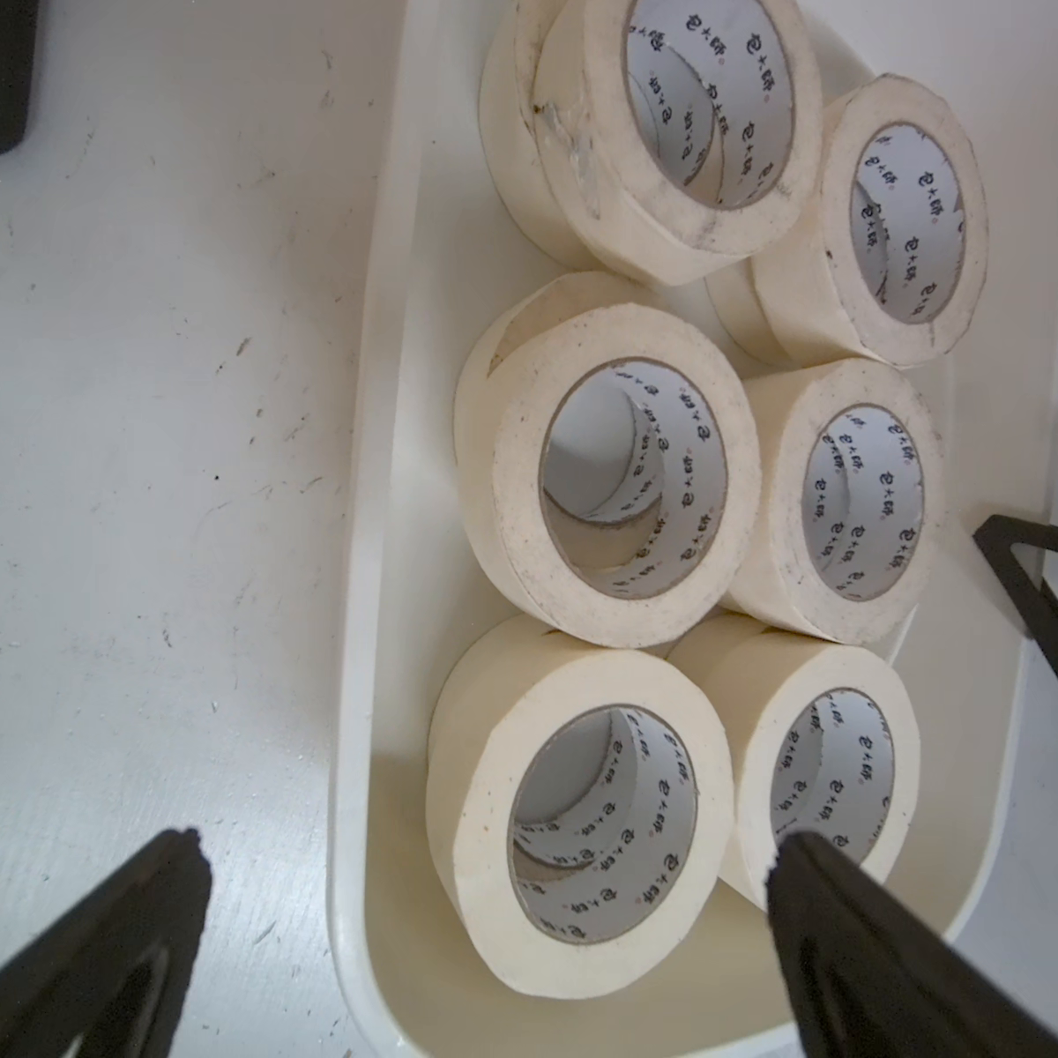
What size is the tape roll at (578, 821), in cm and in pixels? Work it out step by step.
Actual size: about 11.2 cm
Edges: (428, 775), (717, 864)
Size in the image = sqrt((717 - 428)^2 + (864 - 775)^2) = 302 px
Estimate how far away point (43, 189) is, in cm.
20.0
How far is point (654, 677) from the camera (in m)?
0.21
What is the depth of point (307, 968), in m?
0.25
